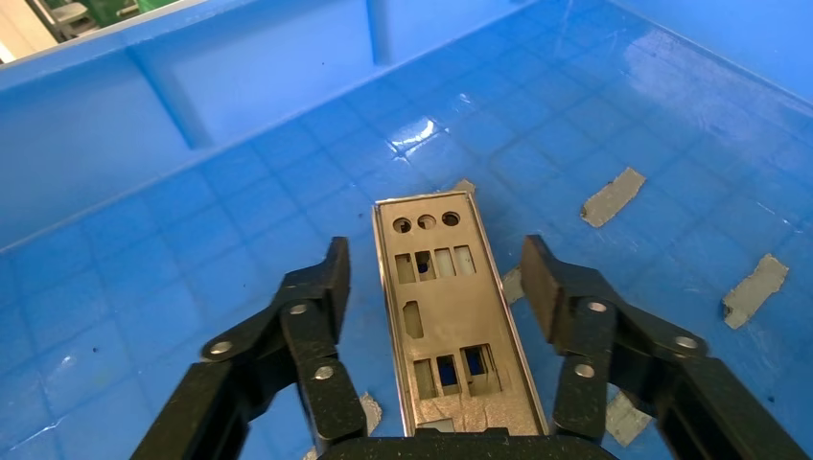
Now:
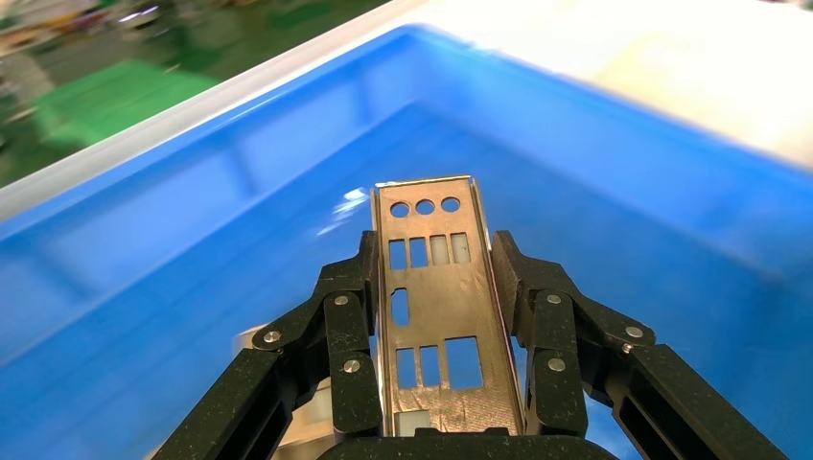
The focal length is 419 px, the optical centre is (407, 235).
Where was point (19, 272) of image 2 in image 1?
[139, 95]
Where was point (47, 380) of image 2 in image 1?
[158, 224]
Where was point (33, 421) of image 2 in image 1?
[144, 262]
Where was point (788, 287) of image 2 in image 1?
out of view
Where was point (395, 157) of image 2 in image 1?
[552, 43]
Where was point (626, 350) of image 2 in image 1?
on the gripper
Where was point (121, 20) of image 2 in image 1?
out of view
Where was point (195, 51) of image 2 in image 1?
out of view
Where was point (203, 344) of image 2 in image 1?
[323, 215]
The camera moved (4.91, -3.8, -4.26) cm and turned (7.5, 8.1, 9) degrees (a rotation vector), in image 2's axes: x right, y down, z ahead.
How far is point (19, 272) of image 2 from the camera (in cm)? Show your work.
In image 1: (139, 95)
Lens distortion: small
With the camera's turn undone = (139, 95) rotated by (-7.5, -8.1, -9) degrees = (40, 193)
Disparity in y = 193 - 272 = -79 px
Pixels from centre = 193 - 235 = -42 px
Depth = (focal length * move down - pixels from centre * move ahead) / disparity = (419 * (-3.8) - (-42) * (-4.26)) / (-79) = (-1592.2 - 178.92) / (-79) = -1771.12 / (-79) = 22.4 cm
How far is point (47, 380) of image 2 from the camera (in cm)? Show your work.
In image 1: (158, 224)
Lens distortion: small
With the camera's turn undone = (158, 224) rotated by (-7.5, -8.1, -9) degrees = (72, 329)
Disparity in y = 329 - 380 = -51 px
Pixels from centre = 329 - 235 = 94 px
Depth = (focal length * move down - pixels from centre * move ahead) / disparity = (419 * (-3.8) - 94 * (-4.26)) / (-51) = (-1592.2 - (-400.44)) / (-51) = -1191.76 / (-51) = 23.4 cm
